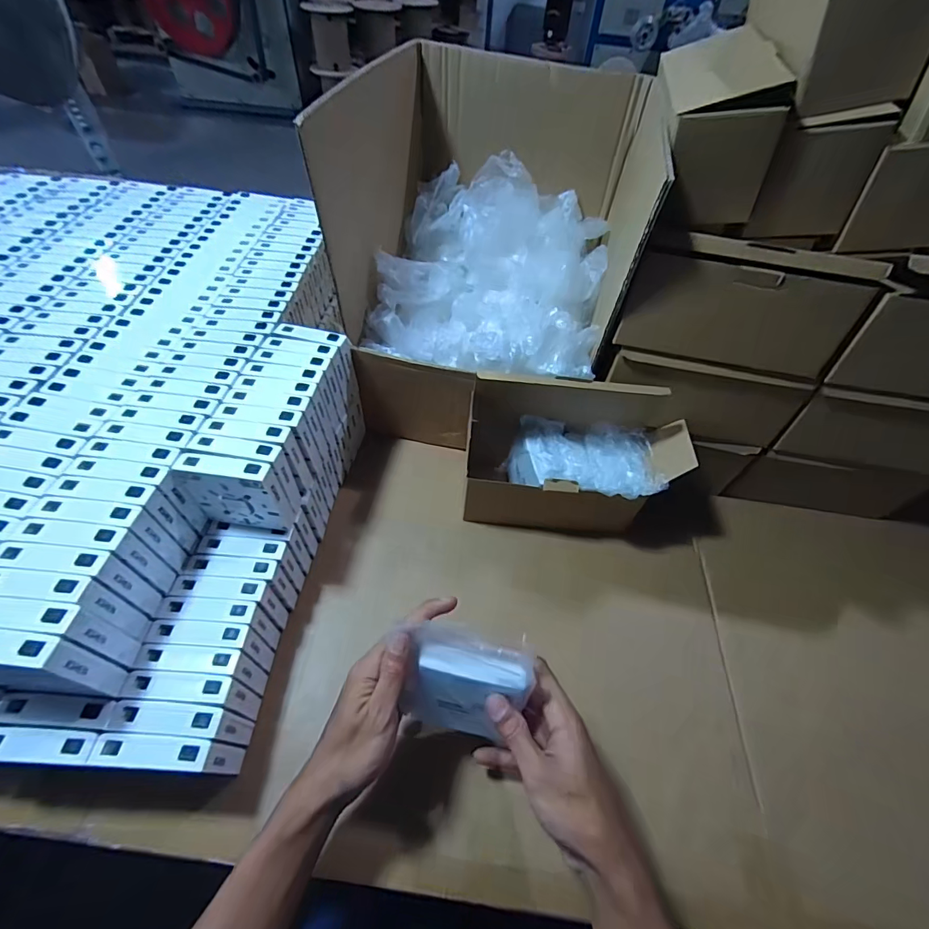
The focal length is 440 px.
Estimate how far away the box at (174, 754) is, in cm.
36.7
